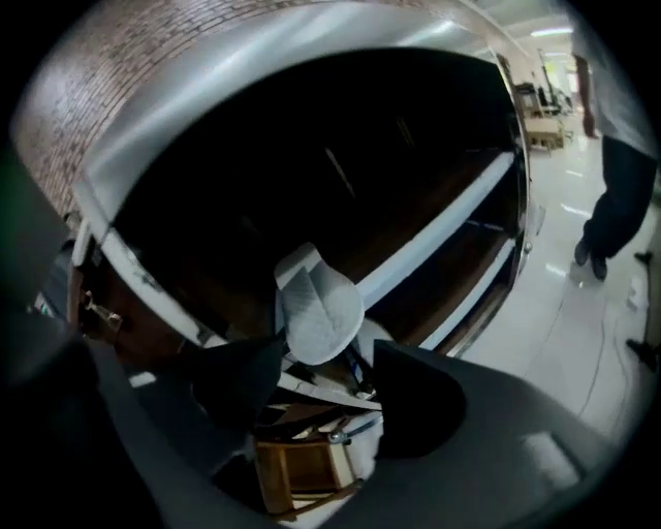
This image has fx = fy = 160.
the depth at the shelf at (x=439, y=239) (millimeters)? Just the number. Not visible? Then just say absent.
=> 240
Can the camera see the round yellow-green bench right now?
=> No.
